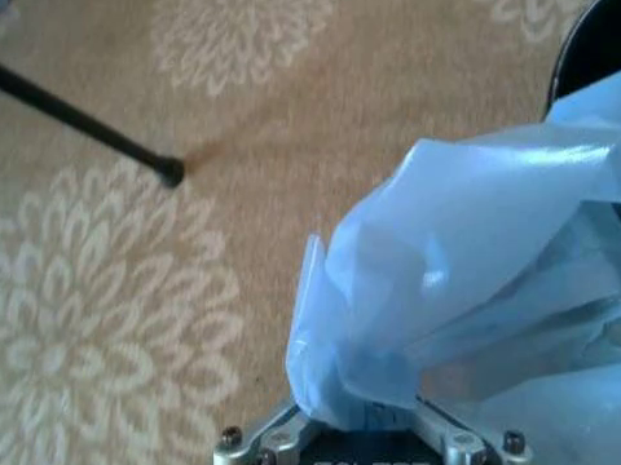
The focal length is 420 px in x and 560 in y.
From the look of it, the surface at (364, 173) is 20.7 inches from the camera.
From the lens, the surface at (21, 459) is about 17.8 inches away.
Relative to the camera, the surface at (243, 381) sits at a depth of 17.4 inches.
